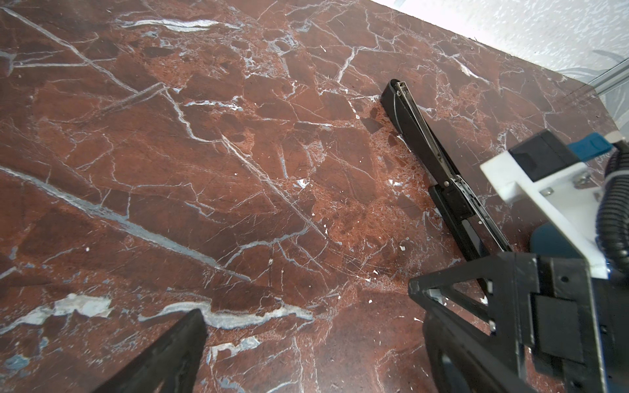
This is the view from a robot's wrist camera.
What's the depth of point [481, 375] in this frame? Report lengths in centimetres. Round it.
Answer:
about 6 centimetres
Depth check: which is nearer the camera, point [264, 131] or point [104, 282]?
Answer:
point [104, 282]
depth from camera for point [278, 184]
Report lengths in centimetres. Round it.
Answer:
about 22 centimetres
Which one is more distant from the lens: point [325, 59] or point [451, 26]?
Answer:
point [451, 26]
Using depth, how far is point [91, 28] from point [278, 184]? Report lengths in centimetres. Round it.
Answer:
about 24 centimetres
